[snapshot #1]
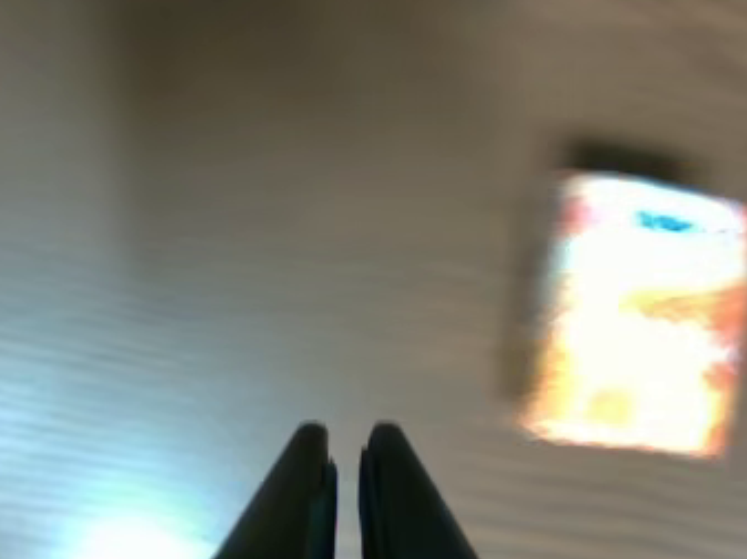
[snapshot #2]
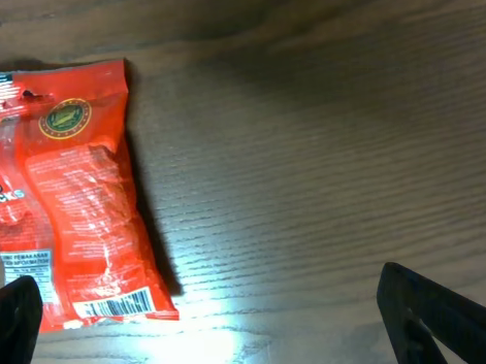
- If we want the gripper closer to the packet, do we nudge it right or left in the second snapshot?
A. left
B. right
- A.
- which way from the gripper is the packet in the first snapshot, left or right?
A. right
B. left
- A.
